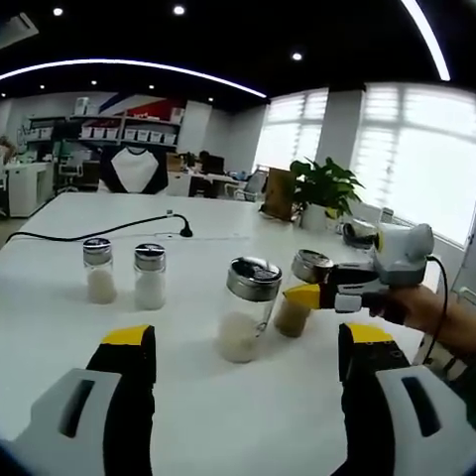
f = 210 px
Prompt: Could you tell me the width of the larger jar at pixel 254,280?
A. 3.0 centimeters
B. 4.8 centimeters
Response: B

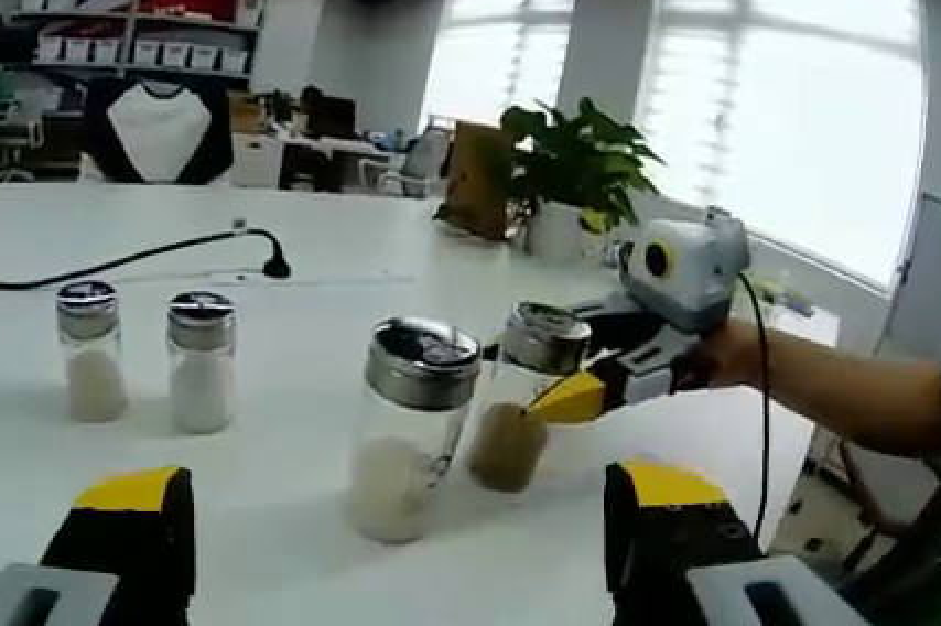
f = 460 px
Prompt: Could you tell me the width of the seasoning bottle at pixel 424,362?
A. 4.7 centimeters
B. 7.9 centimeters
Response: A

